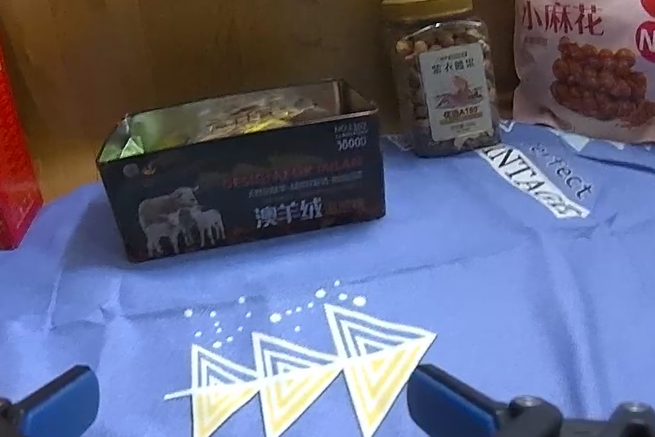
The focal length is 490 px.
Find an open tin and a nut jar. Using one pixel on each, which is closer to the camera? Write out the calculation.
Open tin: at (247, 191), depth: about 34.2 cm
Nut jar: at (441, 75), depth: about 40.5 cm
Depths: 34.2 < 40.5
Closer to the camera: open tin
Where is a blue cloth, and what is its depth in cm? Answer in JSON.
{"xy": [544, 302], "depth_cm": 25.3}
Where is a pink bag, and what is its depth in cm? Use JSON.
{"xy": [597, 38], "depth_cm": 36.3}
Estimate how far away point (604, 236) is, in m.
0.290
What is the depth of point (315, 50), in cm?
48.2
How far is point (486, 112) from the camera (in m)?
0.422
